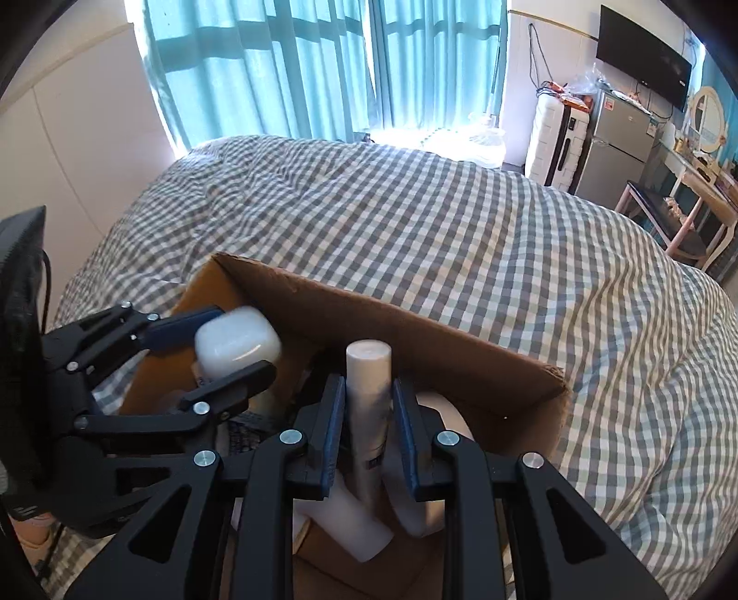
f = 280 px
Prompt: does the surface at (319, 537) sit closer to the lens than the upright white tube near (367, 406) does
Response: no

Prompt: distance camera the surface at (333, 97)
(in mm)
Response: 1257 mm

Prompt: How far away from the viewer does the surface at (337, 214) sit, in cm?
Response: 31.7 cm

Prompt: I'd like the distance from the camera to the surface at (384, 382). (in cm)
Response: 10.4 cm

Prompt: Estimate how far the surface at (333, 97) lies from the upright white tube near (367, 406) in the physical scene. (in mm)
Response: 1688 mm

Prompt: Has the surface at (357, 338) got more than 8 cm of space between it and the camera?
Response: yes

